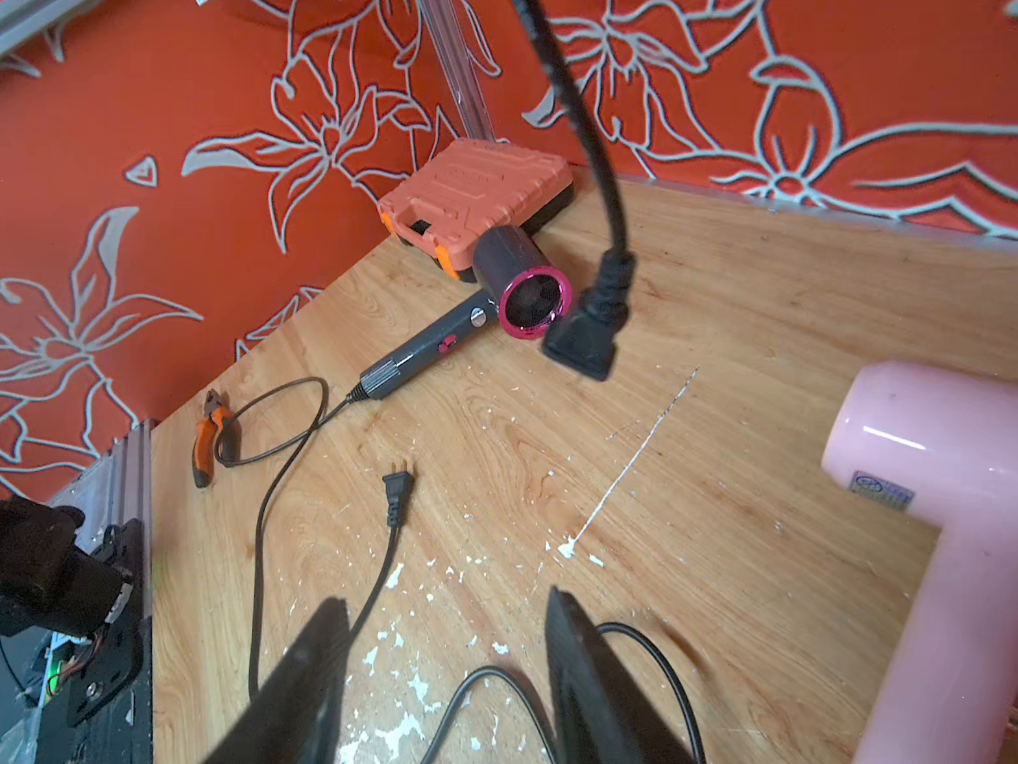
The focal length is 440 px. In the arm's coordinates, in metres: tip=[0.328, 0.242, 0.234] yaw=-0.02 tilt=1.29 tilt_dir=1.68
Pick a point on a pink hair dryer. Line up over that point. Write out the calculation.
Pink hair dryer: pixel (951, 476)
Where the gripper would land: (607, 758)
Gap right in the image ≈ 0.188 m
Gap up in the image ≈ 0.084 m
Image right, in the arm's axes = (cos(yaw), sin(yaw)) = (cos(-0.02), sin(-0.02)) = (1.000, -0.020)
Image up, in the arm's axes = (-sin(yaw), cos(yaw)) = (0.020, 1.000)
Move = gap right × image right + gap up × image up = 0.188 × (1.000, -0.020) + 0.084 × (0.020, 1.000) = (0.190, 0.080) m
Target = tip + move = (0.328, 0.242) + (0.190, 0.080) = (0.518, 0.322) m
Length of the move = √(0.190² + 0.080²) = 0.206 m
Lined up already (within 0.02 m)? 0.206 ≥ 0.02, so no
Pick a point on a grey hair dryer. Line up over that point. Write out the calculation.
Grey hair dryer: pixel (513, 280)
Where the gripper would land: (607, 758)
Gap right in the image ≈ 0.003 m
Gap up in the image ≈ 0.315 m
Image right, in the arm's axes = (cos(yaw), sin(yaw)) = (cos(-0.02), sin(-0.02)) = (1.000, -0.020)
Image up, in the arm's axes = (-sin(yaw), cos(yaw)) = (0.020, 1.000)
Move = gap right × image right + gap up × image up = 0.003 × (1.000, -0.020) + 0.315 × (0.020, 1.000) = (0.009, 0.315) m
Target = tip + move = (0.328, 0.242) + (0.009, 0.315) = (0.337, 0.557) m
Length of the move = √(0.009² + 0.315²) = 0.315 m
Lined up already (within 0.02 m)? 0.315 ≥ 0.02, so no
